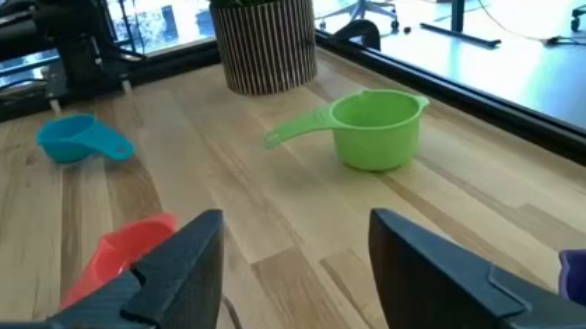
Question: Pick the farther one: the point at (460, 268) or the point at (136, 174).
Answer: point at (136, 174)

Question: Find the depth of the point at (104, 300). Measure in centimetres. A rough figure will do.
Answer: 6

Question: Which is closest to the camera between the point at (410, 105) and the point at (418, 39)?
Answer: point at (410, 105)

